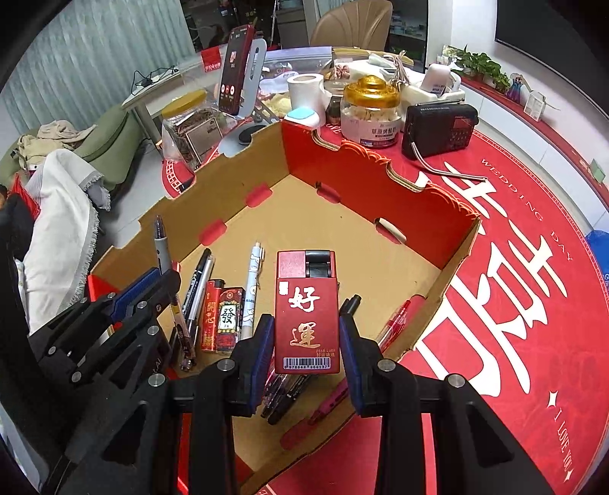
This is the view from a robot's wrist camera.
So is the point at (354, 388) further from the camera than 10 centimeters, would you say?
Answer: No
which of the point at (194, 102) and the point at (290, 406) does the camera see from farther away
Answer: point at (194, 102)
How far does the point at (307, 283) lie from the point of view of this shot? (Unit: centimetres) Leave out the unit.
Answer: 12.5
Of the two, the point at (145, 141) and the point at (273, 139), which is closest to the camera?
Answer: point at (273, 139)
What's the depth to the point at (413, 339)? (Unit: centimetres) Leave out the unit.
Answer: 12.1
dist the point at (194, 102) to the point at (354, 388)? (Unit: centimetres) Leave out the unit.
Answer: 51.9
